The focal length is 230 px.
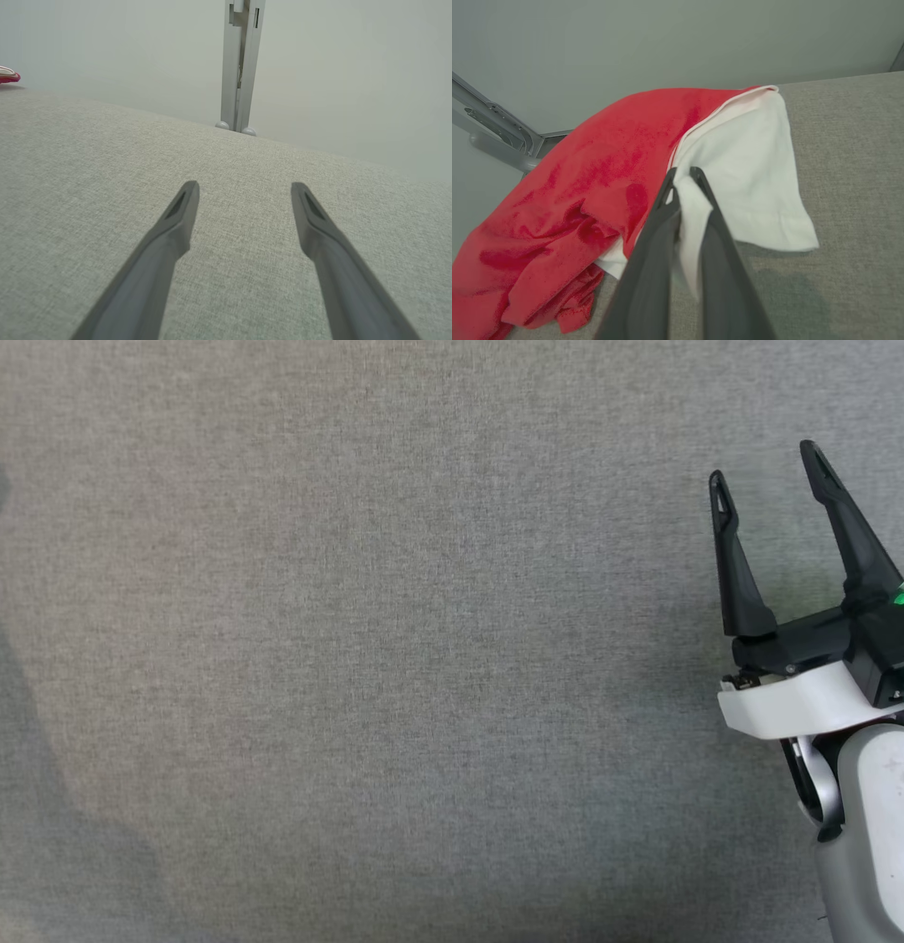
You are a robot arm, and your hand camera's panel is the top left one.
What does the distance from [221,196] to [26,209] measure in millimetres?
141

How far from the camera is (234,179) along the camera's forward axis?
0.213 m

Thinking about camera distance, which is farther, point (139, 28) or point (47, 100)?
point (139, 28)

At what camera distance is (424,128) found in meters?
0.485

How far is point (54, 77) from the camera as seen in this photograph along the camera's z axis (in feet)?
2.358

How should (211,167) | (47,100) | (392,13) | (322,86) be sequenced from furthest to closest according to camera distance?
(322,86), (392,13), (47,100), (211,167)

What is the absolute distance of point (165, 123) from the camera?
12.42 inches

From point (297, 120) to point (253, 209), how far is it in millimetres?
439

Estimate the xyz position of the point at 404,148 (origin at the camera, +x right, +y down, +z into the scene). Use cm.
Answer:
(41.7, -4.9, 52.1)

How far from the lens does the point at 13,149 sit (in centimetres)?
22.4

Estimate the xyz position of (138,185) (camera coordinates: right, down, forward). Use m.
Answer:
(-0.072, 0.013, 0.194)

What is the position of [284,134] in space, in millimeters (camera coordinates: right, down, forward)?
(149, -91, 596)

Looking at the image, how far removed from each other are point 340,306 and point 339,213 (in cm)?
14.5

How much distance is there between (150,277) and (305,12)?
534mm

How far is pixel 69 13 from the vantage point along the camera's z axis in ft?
1.933

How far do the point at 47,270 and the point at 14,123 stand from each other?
228 millimetres

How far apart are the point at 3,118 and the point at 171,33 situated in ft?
1.289

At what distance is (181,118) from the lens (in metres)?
0.660

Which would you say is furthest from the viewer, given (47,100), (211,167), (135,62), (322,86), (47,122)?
(135,62)

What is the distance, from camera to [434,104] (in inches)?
17.86

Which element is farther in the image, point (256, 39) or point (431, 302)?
point (256, 39)

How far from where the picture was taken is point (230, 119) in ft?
2.043

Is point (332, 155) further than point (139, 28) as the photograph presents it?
No
